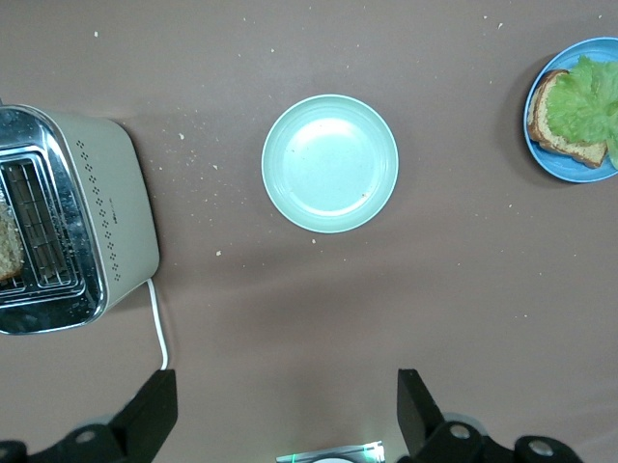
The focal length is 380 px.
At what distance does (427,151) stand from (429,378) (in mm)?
383

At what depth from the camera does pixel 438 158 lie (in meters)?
0.56

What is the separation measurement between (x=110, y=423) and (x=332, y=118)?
1.617 feet

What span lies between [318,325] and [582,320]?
17.51 inches

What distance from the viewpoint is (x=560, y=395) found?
652 millimetres

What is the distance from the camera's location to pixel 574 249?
0.60m

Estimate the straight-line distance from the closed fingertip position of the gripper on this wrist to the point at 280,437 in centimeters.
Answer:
58.4

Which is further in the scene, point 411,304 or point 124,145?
point 411,304

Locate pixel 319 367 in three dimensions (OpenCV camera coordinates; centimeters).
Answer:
(1.2, 22.4, 63.4)

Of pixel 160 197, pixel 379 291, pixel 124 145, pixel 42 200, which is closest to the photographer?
pixel 42 200

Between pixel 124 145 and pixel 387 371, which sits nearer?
pixel 124 145

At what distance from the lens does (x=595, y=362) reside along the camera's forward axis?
639 mm

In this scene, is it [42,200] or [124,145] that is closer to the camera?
[42,200]

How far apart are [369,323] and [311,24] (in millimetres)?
463

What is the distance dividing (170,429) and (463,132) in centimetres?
55.1

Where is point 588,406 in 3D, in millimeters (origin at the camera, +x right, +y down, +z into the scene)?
(489, 303, 657)

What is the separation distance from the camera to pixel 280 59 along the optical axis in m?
0.53

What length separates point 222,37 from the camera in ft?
1.72

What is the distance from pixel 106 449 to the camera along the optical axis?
0.319 ft

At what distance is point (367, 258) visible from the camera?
595 mm

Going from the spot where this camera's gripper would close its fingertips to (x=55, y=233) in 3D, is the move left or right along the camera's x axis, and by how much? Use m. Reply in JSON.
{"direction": "left", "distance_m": 0.264}

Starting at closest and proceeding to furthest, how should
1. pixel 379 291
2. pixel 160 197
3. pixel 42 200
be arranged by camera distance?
pixel 42 200 → pixel 160 197 → pixel 379 291

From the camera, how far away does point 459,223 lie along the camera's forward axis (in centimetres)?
58.5

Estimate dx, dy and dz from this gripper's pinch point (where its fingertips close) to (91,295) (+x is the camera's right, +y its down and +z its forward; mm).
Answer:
(-236, 5, 250)

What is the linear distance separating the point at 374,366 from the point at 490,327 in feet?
0.67

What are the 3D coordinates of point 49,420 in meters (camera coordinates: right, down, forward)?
(-0.458, 0.323, 0.648)

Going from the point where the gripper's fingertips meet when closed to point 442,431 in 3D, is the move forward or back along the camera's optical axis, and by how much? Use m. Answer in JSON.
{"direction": "back", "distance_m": 0.059}
